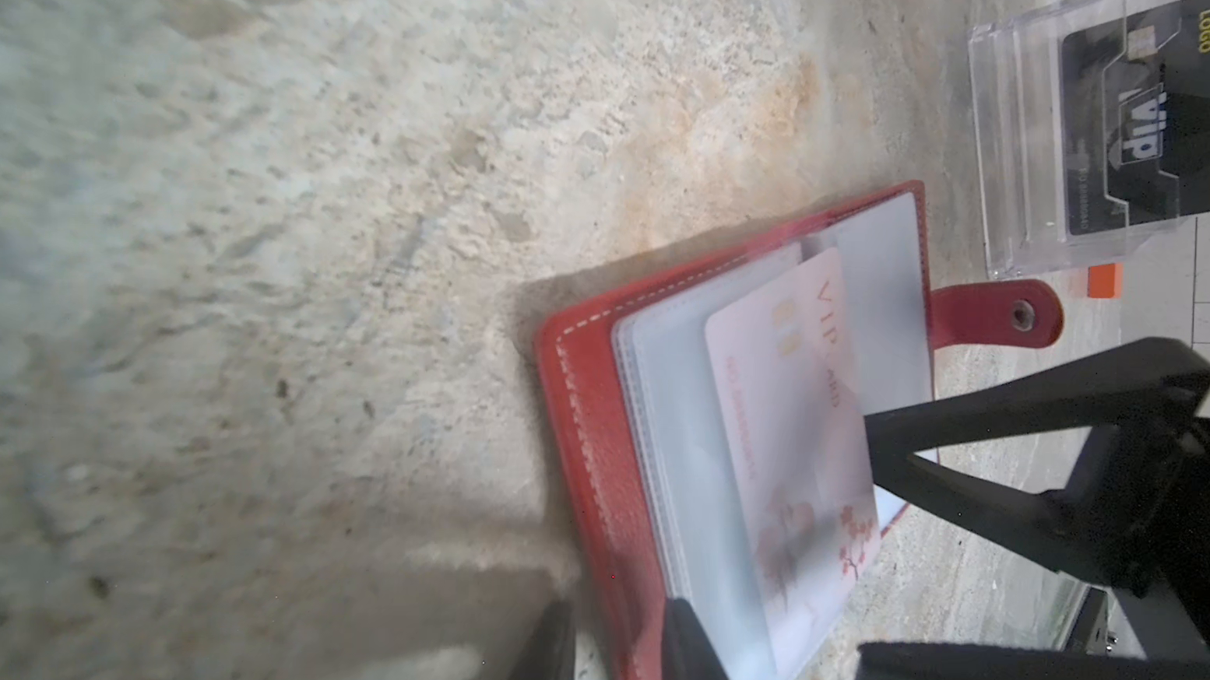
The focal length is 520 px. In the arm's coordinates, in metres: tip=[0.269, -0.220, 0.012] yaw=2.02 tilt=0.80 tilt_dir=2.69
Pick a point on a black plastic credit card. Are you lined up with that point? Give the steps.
Black plastic credit card: at (1158, 113)
Spot straight below the gripper: (599, 619)
Offset right in the picture ≈ 0.266 m
Offset up in the picture ≈ 0.136 m
Picture right, in the arm's axes = (cos(yaw), sin(yaw)) = (cos(2.02), sin(2.02)) = (-0.434, 0.901)
Picture up, in the arm's axes = (-sin(yaw), cos(yaw)) = (-0.901, -0.434)
Move = offset right · picture right + offset up · picture up = 0.266 · (-0.434, 0.901) + 0.136 · (-0.901, -0.434) = (-0.238, 0.181) m
New position = tip + move = (0.269, -0.220) + (-0.238, 0.181) = (0.031, -0.039) m
Length of the move = √((-0.238)² + 0.181²) = 0.299 m
Lined up (within 0.02 m)? 0.299 ≥ 0.02, so no
